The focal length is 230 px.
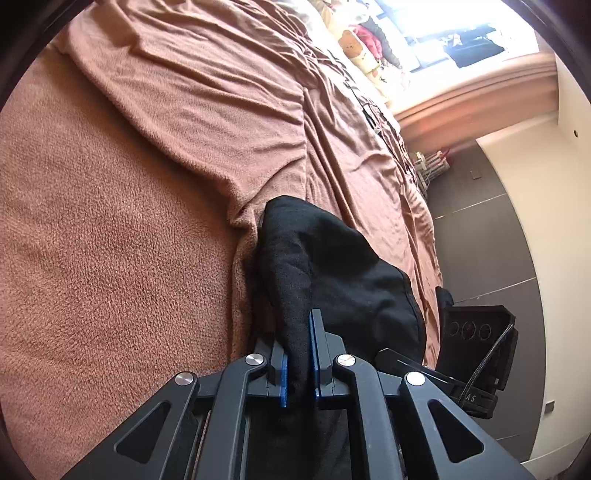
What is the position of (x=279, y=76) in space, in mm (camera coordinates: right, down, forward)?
(-26, -276, 268)

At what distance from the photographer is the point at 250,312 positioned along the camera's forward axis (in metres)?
0.13

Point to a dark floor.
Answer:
(480, 222)

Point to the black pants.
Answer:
(332, 266)

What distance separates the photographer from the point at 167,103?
4.73 inches

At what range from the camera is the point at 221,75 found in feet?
0.57

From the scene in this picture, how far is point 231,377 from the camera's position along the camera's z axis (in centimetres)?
6.8

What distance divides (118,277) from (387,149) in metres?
0.65

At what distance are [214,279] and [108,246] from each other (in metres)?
0.06

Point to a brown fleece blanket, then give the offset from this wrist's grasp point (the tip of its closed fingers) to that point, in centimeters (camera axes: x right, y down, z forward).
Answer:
(129,222), offset (-8.2, -5.2, -4.1)

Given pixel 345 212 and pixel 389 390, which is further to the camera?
pixel 345 212

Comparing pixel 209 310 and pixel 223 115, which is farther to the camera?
pixel 223 115

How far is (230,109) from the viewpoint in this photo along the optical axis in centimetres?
17.1

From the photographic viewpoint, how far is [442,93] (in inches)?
40.33

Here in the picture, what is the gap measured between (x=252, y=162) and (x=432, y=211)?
6.185 ft

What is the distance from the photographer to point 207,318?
0.357 feet

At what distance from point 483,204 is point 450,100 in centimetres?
84.6

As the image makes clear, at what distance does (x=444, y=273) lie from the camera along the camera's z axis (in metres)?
1.46

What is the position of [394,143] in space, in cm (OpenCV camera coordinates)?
(34.7, -39.9, 67.9)
